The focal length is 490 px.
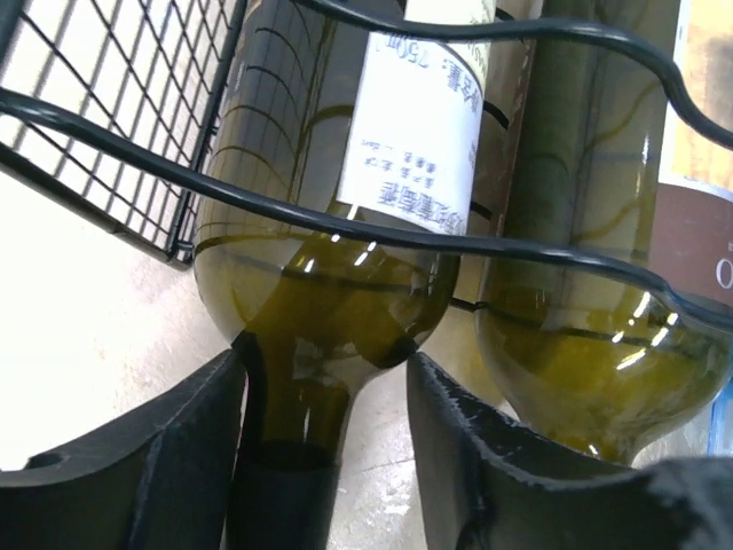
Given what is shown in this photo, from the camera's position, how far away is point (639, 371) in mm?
126

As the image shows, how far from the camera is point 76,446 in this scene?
0.079m

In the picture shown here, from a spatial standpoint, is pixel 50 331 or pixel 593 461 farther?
pixel 50 331

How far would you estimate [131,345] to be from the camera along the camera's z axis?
0.176 metres

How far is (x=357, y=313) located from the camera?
10.9 centimetres

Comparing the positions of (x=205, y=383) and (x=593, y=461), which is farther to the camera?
(x=205, y=383)

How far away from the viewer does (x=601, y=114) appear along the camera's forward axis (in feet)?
0.444

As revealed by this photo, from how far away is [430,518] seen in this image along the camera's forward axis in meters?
0.110

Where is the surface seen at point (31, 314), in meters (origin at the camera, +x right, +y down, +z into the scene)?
(-0.120, 0.014, 0.171)

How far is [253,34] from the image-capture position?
0.122 m

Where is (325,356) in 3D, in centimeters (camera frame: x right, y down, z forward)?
(-1.0, 1.9, 11.3)

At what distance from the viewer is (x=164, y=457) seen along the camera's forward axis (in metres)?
0.082

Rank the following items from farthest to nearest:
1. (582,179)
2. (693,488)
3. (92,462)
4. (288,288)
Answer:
(582,179)
(288,288)
(92,462)
(693,488)

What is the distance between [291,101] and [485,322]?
0.085 metres

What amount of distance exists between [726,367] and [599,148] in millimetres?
68

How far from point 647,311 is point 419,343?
5.7 cm

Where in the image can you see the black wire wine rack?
(87,126)

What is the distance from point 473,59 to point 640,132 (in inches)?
1.90

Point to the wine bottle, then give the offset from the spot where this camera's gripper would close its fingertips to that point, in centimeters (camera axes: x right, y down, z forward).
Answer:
[339,287], offset (0.7, -2.3, -4.1)
